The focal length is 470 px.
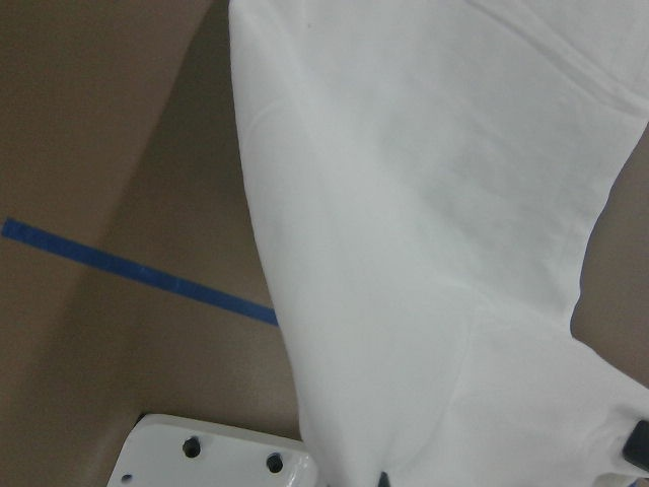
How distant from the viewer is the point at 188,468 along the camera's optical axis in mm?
303

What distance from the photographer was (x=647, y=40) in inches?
14.69

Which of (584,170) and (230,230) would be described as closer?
(230,230)

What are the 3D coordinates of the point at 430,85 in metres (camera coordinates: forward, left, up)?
(0.317, -0.071, 0.108)

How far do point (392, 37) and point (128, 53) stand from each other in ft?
0.521

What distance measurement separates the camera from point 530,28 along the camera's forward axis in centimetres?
33.4

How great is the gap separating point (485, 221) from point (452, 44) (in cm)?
12.9

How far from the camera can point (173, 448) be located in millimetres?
299

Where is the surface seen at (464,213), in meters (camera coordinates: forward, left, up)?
(0.349, -0.104, 0.024)

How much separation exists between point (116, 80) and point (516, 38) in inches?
10.45

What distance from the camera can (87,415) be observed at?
28.8 cm

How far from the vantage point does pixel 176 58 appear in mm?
265

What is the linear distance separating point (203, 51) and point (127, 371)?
19.7 cm

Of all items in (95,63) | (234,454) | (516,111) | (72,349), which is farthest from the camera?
(516,111)

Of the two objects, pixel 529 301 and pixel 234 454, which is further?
pixel 529 301

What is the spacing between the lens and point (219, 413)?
316mm

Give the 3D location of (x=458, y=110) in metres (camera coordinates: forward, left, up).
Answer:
(0.328, -0.093, 0.095)

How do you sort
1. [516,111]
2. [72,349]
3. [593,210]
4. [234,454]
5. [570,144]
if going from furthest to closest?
[593,210] > [570,144] > [516,111] > [234,454] > [72,349]

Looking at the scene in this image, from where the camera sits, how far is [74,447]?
0.949 ft

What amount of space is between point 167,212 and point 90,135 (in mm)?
58

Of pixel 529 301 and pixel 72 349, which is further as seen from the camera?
pixel 529 301

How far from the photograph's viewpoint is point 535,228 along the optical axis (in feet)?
1.229

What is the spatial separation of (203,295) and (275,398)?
0.091 m
